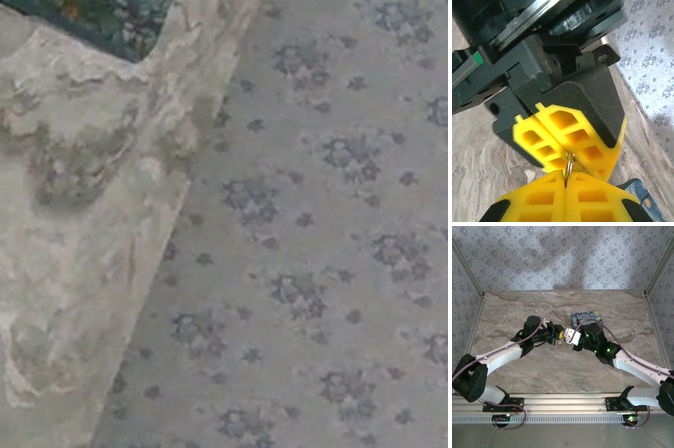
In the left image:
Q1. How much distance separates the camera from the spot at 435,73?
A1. 70.9cm.

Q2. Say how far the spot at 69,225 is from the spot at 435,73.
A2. 35.2cm.

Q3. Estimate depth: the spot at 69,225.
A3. 49.3cm.

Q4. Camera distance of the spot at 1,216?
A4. 42.0cm.

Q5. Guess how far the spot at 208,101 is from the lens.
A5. 63.9cm.

